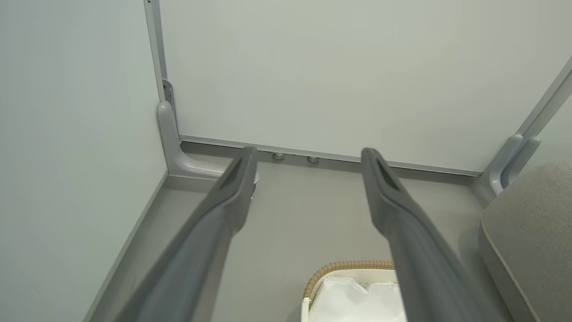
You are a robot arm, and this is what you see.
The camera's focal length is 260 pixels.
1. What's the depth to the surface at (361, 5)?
about 49.4 cm
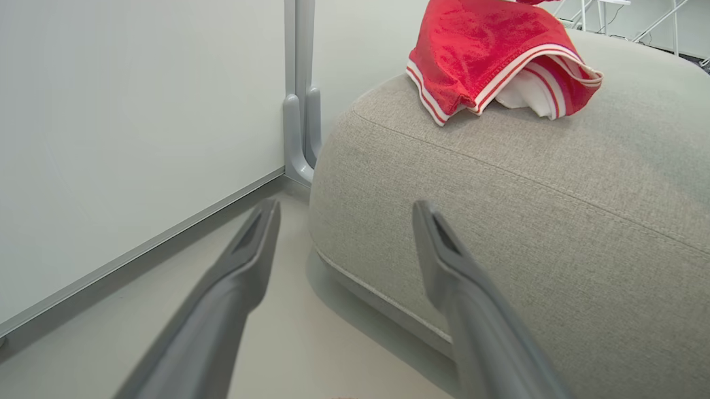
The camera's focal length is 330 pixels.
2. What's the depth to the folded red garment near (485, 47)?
about 35.3 cm
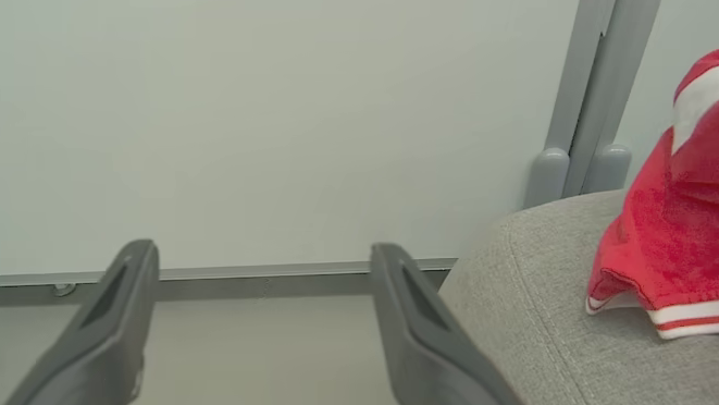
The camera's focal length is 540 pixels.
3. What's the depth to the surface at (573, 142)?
about 67.5 cm
